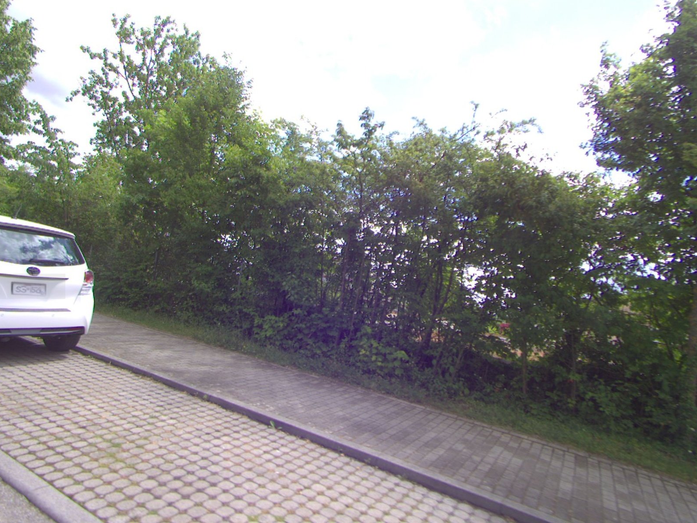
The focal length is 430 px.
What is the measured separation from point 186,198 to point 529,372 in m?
7.27

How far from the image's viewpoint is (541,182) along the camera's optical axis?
17.6 feet

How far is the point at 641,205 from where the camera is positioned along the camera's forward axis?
6.13 m

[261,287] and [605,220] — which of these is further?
[261,287]

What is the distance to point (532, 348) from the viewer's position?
643 centimetres

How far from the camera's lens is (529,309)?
583 centimetres

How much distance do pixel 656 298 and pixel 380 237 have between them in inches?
177

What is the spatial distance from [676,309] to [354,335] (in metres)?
4.63

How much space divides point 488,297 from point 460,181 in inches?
68.9

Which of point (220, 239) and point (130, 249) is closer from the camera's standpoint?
point (220, 239)

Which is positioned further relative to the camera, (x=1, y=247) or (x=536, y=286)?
(x=536, y=286)

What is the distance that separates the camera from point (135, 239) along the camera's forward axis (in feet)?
37.0

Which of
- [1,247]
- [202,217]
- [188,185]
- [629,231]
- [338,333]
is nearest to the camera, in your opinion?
[1,247]

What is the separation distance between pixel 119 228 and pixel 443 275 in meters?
7.84

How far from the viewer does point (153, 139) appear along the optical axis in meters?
10.3

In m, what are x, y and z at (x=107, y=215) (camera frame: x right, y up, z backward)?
(-6.64, 1.22, -11.82)

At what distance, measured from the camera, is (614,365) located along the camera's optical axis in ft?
20.1

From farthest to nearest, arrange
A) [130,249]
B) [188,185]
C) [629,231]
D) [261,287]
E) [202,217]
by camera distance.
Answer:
[130,249], [202,217], [188,185], [261,287], [629,231]

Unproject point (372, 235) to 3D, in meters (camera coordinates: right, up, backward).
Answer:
(0.41, 0.45, -7.61)

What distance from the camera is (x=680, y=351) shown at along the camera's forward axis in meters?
5.90

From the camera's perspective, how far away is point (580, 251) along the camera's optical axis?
5685 mm

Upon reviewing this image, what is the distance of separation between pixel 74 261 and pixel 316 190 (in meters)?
4.67

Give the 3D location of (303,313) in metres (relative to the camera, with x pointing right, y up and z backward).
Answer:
(-0.77, -0.87, -7.39)
